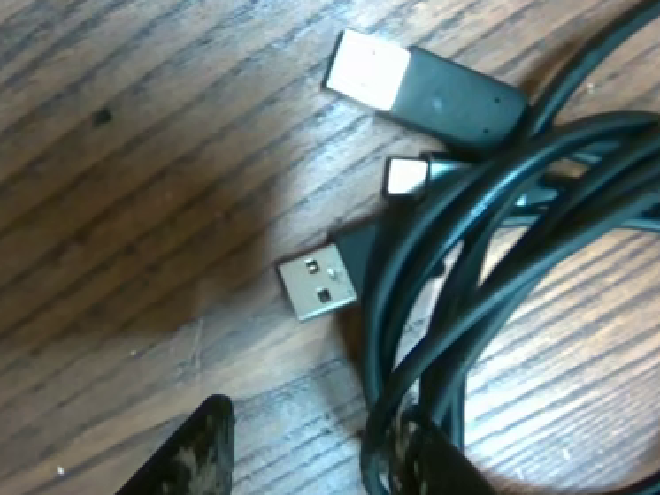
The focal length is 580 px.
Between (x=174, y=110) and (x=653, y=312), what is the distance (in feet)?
0.391

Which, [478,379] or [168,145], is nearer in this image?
[168,145]

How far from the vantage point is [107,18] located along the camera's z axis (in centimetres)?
9.8

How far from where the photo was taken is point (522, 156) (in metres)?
0.109

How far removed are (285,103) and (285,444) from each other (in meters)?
0.073

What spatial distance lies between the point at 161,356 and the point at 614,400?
10.9 centimetres

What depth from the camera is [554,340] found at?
0.135 metres

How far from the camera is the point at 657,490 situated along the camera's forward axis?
15.1 cm

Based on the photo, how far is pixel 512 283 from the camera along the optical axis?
0.104m

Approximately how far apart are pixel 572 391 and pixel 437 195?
0.212ft

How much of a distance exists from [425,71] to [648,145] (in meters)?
0.045

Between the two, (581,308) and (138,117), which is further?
(581,308)

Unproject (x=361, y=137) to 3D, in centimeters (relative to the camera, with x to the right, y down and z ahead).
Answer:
(0.6, -2.2, 11.3)

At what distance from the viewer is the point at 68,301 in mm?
109

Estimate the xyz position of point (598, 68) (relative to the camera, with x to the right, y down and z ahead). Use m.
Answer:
(0.057, -0.038, 0.120)

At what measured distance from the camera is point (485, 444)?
0.138m

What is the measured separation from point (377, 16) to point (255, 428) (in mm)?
88

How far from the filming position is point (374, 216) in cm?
11.8

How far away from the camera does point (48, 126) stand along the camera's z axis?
0.100m

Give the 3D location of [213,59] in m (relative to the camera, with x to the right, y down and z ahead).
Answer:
(-0.021, -0.034, 0.103)
